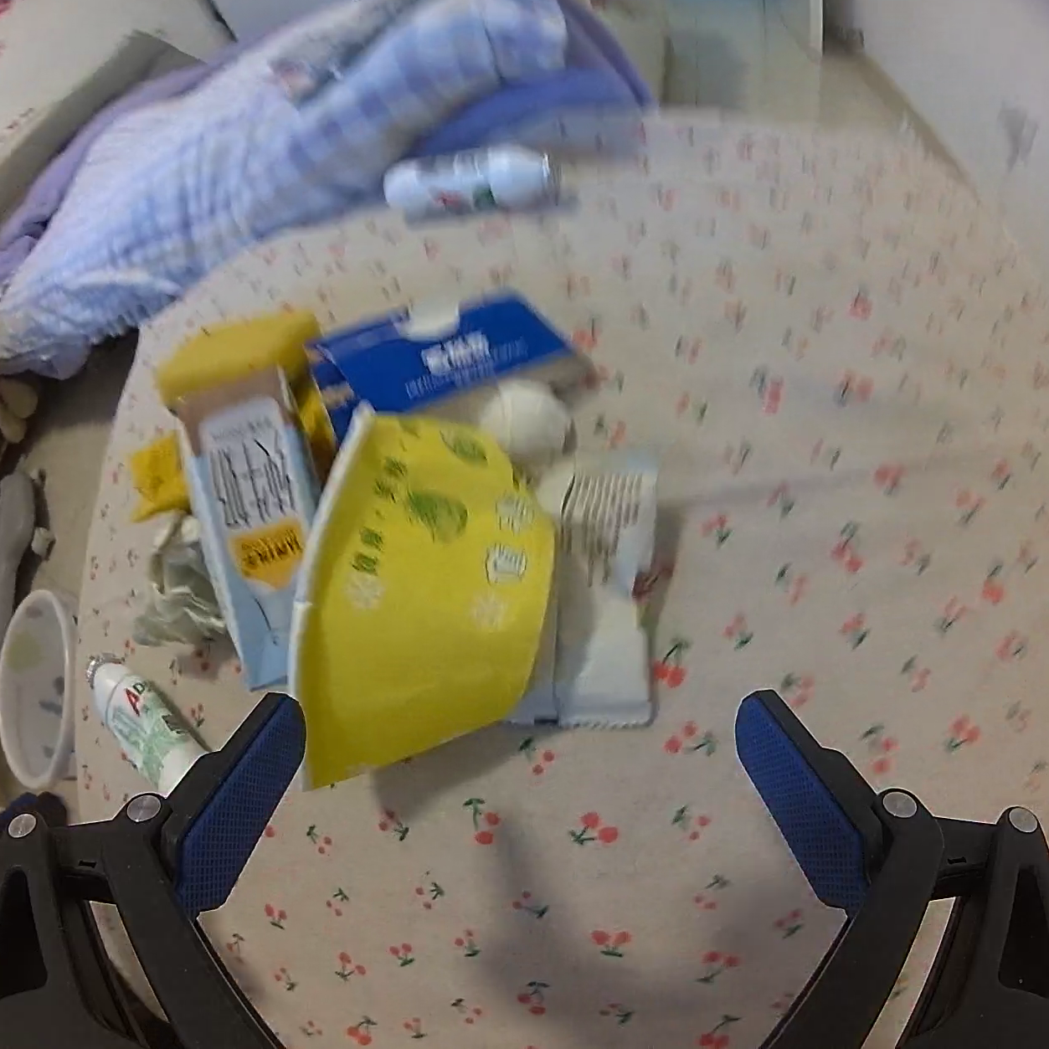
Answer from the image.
distance from camera to the yellow bowl at <429, 581> (inches)	5.6
distance from camera to the checked blanket at <253, 152> (inches)	12.0
distance from camera to the carton at <261, 504> (inches)	6.8
distance from camera to the blue box at <454, 353> (inches)	7.7
distance from camera to the white wrapper at <604, 598> (inches)	7.1
the yellow bowl at <429, 581> width estimate (inches)	2.7
Distance (the carton at <261, 504>, the blue box at <454, 353>) (inches)	3.7
